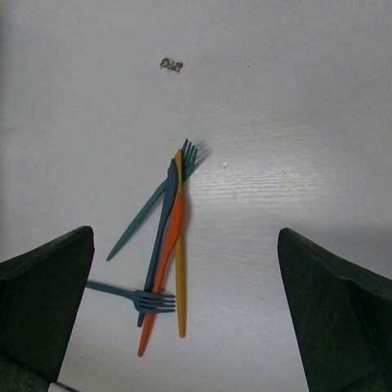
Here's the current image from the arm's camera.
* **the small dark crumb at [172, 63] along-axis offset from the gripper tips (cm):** 23.3
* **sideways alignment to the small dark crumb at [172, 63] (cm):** 2.1 left
